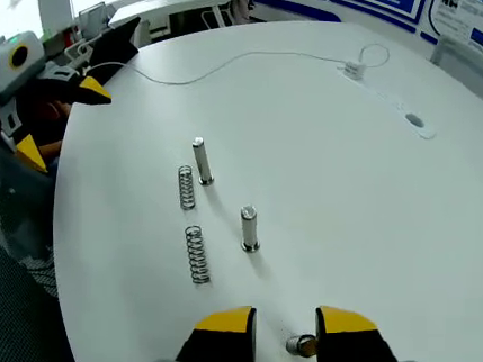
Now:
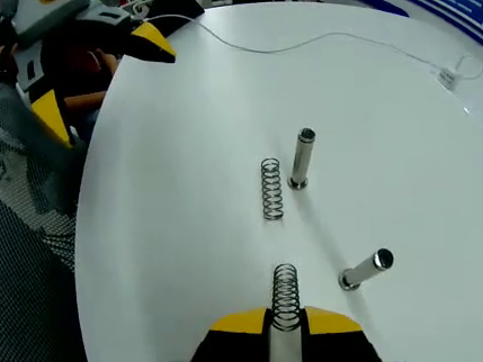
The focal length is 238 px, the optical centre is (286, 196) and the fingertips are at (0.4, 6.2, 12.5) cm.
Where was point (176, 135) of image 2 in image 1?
[120, 161]
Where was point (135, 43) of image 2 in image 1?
[82, 93]
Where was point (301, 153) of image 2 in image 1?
[198, 158]
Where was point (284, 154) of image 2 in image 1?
[196, 163]
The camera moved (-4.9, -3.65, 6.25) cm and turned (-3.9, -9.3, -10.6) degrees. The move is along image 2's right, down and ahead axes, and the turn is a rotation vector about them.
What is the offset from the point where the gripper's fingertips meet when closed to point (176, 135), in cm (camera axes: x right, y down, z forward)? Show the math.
Same point in image 1: (120, 161)
Lens distortion: too large to triangulate
Depth ≈ 22.4 cm
Right of the camera ≈ -11.5 cm
Down from the camera ≈ -6.4 cm
From the fingertips = (right, down, depth) - fingertips = (-11.5, -6.4, 22.4) - (0.4, 6.2, 12.5) = (-11.9, -12.6, 9.9) cm
Would the fingertips close on that exact spot? no
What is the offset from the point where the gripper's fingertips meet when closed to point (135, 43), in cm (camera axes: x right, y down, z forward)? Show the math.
Same point in image 1: (82, 93)
Lens distortion: too large to triangulate
Depth ≈ 13.2 cm
Right of the camera ≈ -12.1 cm
Down from the camera ≈ -12.3 cm
From the fingertips = (right, down, depth) - fingertips = (-12.1, -12.3, 13.2) - (0.4, 6.2, 12.5) = (-12.5, -18.5, 0.7) cm
Would the fingertips close on that exact spot? no
